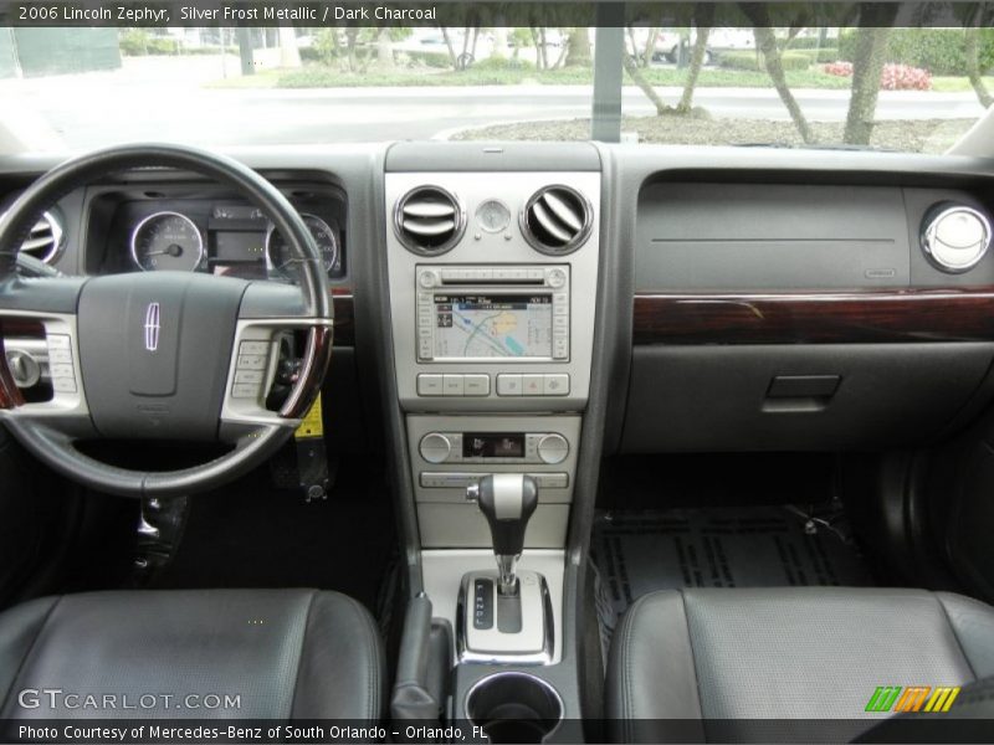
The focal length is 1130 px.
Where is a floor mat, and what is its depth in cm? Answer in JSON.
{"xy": [720, 550], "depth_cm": 180.4}
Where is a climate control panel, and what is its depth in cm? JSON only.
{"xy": [493, 447], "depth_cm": 145.8}
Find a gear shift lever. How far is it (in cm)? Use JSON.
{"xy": [506, 519], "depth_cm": 132.3}
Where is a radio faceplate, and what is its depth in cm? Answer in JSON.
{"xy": [492, 293], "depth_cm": 135.6}
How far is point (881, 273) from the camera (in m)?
1.436
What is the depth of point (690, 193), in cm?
144.5
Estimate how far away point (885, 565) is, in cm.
173.1
